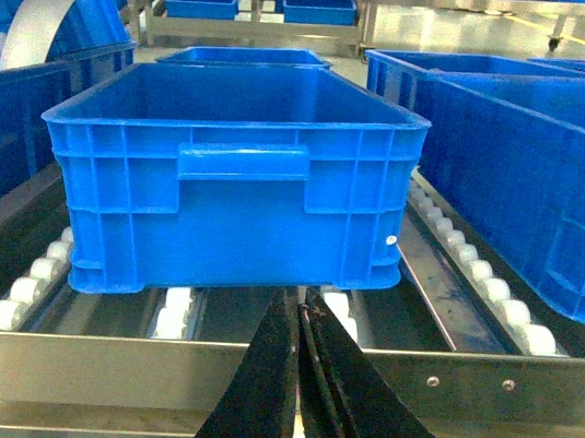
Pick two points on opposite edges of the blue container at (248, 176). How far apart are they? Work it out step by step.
True size ≈ 28.5 cm
Edges: (64, 179), (409, 174)
Size in pixels = √((409 − 64)² + (179 − 174)²) = 345 px
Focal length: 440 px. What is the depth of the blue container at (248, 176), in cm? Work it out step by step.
Distance from the camera = focal length × true size ÷ size in pixels = 440 × 28.5 ÷ 345 = 36.3 cm
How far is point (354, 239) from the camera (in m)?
0.394
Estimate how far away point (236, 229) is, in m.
0.383
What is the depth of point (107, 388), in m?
0.330
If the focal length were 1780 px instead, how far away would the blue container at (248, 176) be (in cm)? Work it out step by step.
Distance from the camera = focal length × true size ÷ size in pixels = 1780 × 28.5 ÷ 345 = 147.0 cm
